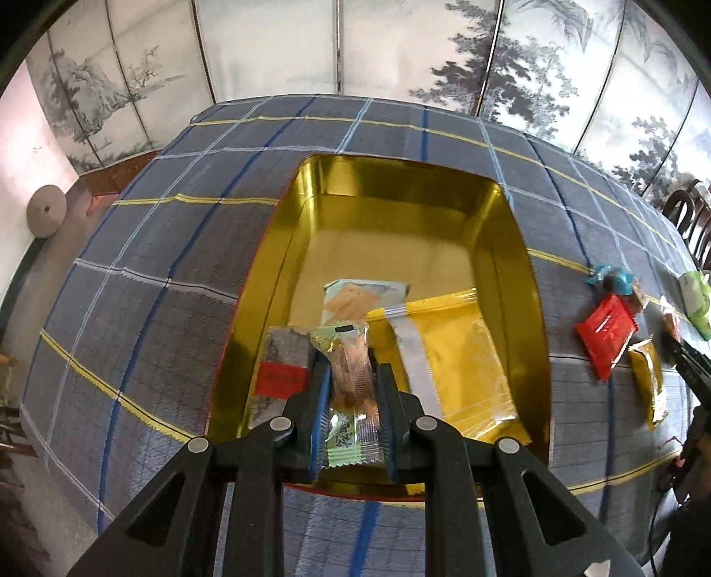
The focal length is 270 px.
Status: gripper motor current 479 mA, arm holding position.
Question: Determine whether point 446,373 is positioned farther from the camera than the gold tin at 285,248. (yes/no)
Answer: no

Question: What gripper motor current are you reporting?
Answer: My gripper motor current is 479 mA.

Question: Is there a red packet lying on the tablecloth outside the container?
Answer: Yes, on the right.

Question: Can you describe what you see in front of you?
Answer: I see a table with a dark checked cloth and a gold-coloured rectangular tin holding several wrapped packets, with my black gripper reaching over it. More small wrapped items lie on the cloth to the right, along with part of another dark device. Behind the table are pale panels painted with trees and mountains.

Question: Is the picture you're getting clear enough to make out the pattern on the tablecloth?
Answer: Yes, the image is sharp and well lit enough to show the tablecloth's checked pattern.

